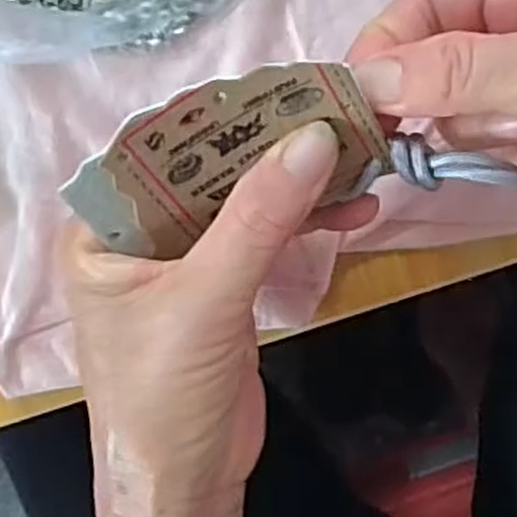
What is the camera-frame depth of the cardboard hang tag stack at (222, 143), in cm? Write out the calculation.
Edge pixels: (72, 212), (374, 111)
Real size across the view ≈ 8.9 cm
Apparent size = √((374 − 72)² + (212 − 111)²) = 318 px
Focal length ≈ 790 px
Distance from the camera = focal length × real size / apparent size = 790 × 8.9 / 318 = 22.1 cm
